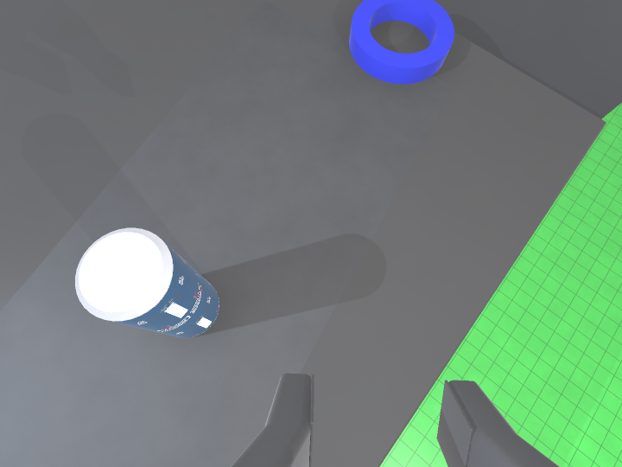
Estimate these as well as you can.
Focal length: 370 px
would 5.1 cm of forward travel leave the gripper short of the can at (144, 285)
Return a boolean.

True

would 60 cm of forward travel leave the gripper short of the roll of tape at (394, 62)
Return a boolean.

False

would 60 cm of forward travel leave the gripper short of pixel (214, 136)
Return a boolean.

False

would 60 cm of forward travel leave the gripper short of pixel (89, 234)
Return a boolean.

False

